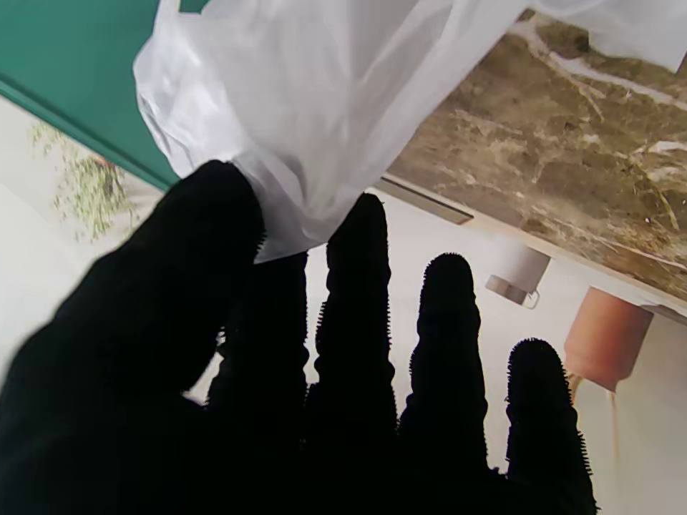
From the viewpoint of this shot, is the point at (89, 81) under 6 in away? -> no
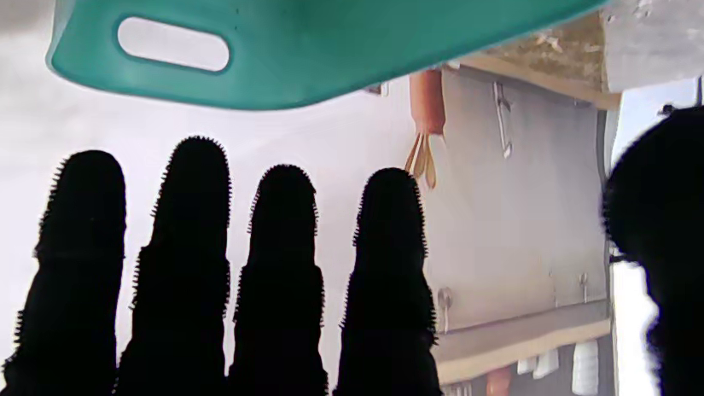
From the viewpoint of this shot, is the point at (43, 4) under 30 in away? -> yes
